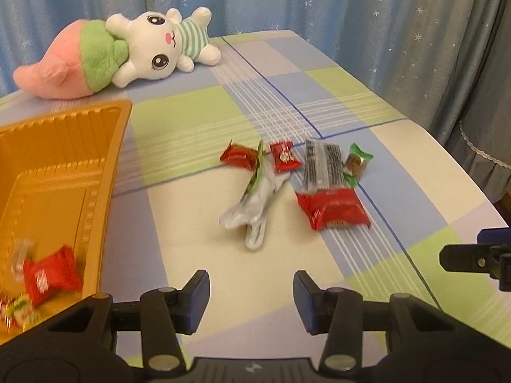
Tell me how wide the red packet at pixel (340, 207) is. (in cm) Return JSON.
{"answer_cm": 3.4}

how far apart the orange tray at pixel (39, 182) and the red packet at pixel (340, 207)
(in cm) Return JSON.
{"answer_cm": 34.8}

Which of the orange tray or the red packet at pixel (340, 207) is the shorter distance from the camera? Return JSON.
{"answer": "red packet"}

